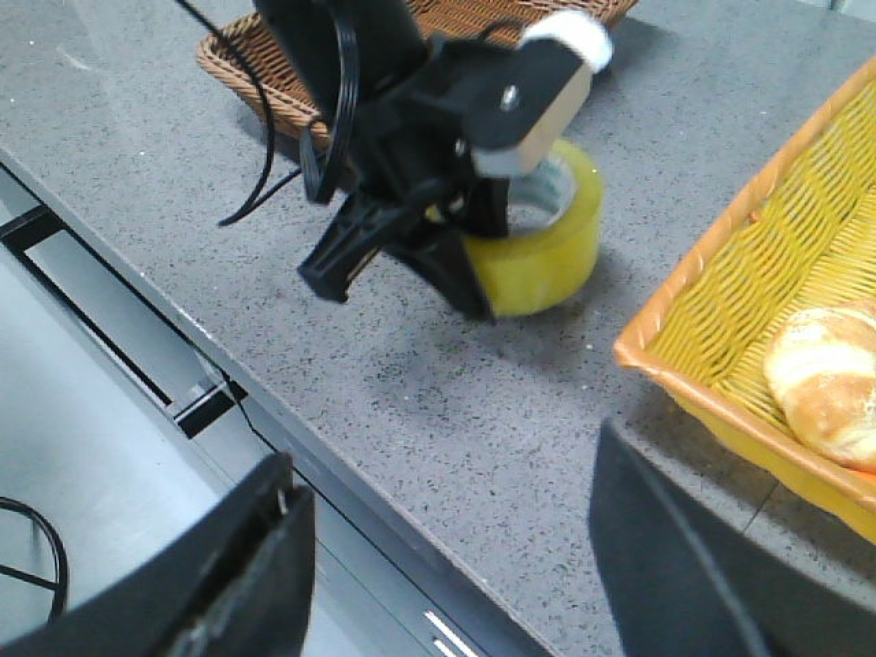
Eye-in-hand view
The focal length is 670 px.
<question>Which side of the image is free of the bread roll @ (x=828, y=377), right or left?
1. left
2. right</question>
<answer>1</answer>
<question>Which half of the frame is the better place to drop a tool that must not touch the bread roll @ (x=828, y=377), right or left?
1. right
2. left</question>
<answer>2</answer>
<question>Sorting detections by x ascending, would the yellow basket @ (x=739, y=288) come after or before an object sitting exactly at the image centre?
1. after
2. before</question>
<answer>1</answer>
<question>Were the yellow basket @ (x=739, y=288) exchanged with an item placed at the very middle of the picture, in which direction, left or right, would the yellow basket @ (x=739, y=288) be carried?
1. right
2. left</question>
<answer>2</answer>
